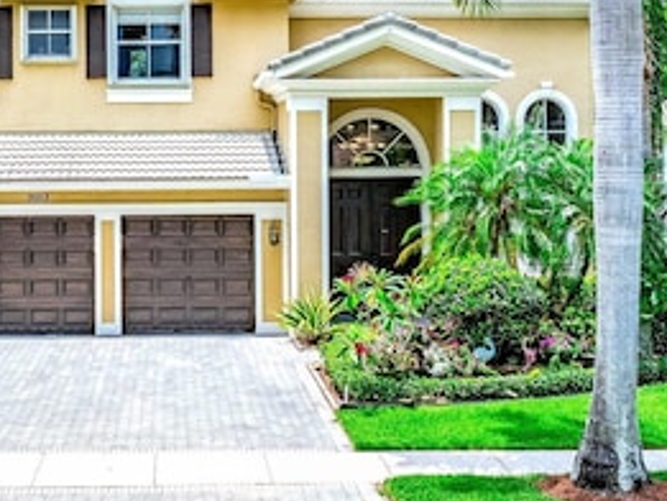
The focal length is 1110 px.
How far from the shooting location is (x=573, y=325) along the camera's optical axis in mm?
17411

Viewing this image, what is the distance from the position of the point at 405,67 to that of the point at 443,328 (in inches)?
227

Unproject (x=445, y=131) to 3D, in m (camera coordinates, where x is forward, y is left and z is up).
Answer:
(20.50, -1.99, 2.17)

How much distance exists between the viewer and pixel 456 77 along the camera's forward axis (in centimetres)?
2027

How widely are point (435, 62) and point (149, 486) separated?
11.0 meters

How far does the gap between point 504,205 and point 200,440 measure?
673 cm

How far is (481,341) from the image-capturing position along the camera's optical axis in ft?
54.6

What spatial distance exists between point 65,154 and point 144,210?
1.97 m

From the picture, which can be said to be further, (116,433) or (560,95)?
(560,95)

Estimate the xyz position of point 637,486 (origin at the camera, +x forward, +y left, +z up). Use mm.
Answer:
(11277, -2800, -2193)

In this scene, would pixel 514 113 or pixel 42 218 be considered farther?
pixel 514 113

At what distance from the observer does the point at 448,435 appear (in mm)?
13608

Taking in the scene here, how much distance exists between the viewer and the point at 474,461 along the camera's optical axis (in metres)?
12.7

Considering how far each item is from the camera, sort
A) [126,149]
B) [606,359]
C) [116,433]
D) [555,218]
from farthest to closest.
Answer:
1. [126,149]
2. [555,218]
3. [116,433]
4. [606,359]

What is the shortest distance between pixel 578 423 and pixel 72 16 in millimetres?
12514

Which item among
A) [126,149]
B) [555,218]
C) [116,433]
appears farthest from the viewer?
[126,149]

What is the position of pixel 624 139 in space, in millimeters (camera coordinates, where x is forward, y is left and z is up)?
(10828, -2670, 1060)

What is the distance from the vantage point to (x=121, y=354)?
18.4m

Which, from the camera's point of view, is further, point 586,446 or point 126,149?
point 126,149

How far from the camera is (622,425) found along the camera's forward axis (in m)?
11.1

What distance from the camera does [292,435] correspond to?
1387 centimetres

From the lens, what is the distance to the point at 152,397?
1551 centimetres

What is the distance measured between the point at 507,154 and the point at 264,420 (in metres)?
6.00
